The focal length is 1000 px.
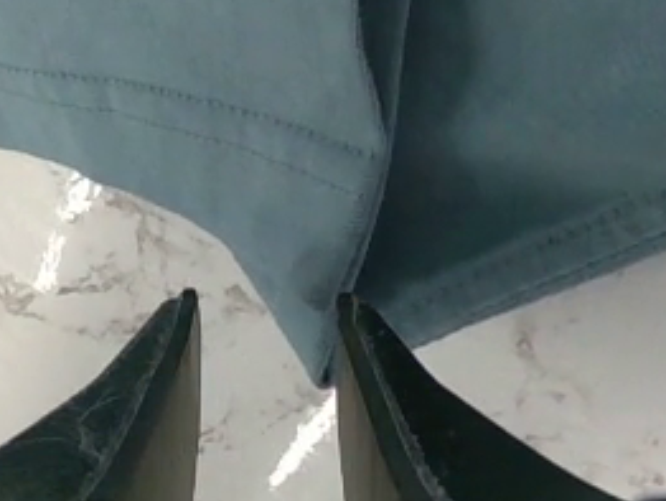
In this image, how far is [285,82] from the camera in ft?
0.525

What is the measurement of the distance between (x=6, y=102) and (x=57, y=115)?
17 millimetres

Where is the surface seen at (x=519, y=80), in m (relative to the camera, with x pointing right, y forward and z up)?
(0.029, 0.154, 0.026)

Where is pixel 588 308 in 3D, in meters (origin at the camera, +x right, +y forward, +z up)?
(0.044, 0.175, -0.010)

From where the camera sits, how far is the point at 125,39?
0.577 ft

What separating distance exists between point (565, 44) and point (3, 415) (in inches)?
7.96

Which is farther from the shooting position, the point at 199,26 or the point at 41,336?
the point at 41,336

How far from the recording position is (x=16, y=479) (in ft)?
0.276

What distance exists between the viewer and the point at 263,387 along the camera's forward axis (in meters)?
0.223

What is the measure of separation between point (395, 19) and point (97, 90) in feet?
0.211

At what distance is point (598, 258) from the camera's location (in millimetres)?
162

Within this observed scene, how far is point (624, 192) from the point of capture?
15.7cm

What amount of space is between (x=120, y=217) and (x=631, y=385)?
0.110 m

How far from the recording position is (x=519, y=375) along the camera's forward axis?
18.9 centimetres

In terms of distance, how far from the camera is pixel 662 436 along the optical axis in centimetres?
18.2

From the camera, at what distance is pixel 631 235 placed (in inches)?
6.26

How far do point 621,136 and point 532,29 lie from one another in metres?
0.021

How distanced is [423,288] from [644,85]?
0.050 meters

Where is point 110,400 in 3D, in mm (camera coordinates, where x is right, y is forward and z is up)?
(-24, 105, -16)
